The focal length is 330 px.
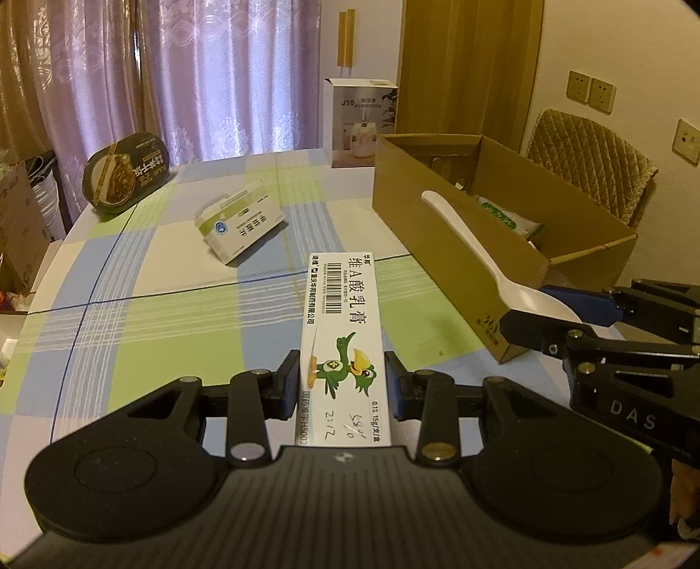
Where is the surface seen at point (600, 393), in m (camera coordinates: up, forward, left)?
(-0.041, 0.084, -0.090)

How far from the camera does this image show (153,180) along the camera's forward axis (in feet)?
1.865

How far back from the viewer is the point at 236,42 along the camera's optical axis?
3.668 feet

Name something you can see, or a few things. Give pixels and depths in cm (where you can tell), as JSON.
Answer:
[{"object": "long white ointment carton", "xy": [344, 324], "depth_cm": 15.4}, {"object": "curtains", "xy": [210, 75], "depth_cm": 119.6}, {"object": "white-and-green medicine box", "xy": [241, 223], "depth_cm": 41.9}, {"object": "tall white carton", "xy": [361, 123], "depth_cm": 61.0}, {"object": "open cardboard box", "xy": [442, 232]}, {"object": "dark oval tin", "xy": [127, 173], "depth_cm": 50.6}]

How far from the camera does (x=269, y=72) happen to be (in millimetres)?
1254

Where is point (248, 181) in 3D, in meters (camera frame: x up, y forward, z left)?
(0.193, 0.609, 0.190)

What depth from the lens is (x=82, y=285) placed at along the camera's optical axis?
36.0cm

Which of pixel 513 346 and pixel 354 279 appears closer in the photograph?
pixel 354 279

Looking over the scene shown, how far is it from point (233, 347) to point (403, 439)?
7.33 inches

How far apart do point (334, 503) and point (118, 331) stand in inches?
14.67

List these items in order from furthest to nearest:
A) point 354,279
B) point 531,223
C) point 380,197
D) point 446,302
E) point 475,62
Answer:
point 475,62, point 380,197, point 531,223, point 446,302, point 354,279

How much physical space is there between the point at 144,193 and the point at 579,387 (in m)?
0.704

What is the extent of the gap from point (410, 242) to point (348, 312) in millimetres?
299

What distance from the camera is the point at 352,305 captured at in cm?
16.3

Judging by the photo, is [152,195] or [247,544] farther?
[152,195]

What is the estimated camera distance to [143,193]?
551 millimetres

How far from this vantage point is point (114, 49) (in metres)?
0.882

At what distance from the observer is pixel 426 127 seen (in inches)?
31.85
